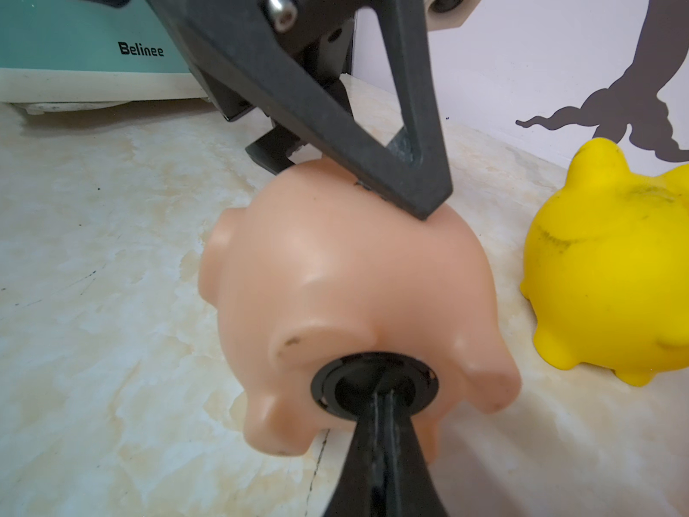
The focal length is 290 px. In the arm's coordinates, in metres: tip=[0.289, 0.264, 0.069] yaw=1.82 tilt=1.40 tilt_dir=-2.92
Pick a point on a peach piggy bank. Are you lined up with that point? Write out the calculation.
Peach piggy bank: at (339, 291)
Spot straight below the gripper: (386, 414)
Error right in the picture ≈ -0.018 m
Error up in the picture ≈ 0.010 m
Picture right, in the arm's axes = (cos(yaw), sin(yaw)) = (cos(1.82), sin(1.82)) = (-0.247, 0.969)
Picture up, in the arm's axes = (-sin(yaw), cos(yaw)) = (-0.969, -0.247)
Move = error right · picture right + error up · picture up = -0.018 · (-0.247, 0.969) + 0.010 · (-0.969, -0.247) = (-0.005, -0.020) m
Goal = tip + move = (0.289, 0.264) + (-0.005, -0.020) = (0.284, 0.244) m
Distance to move = √((-0.005)² + (-0.020)²) = 0.021 m
Lined up (within 0.02 m)? 0.021 ≥ 0.02, so no
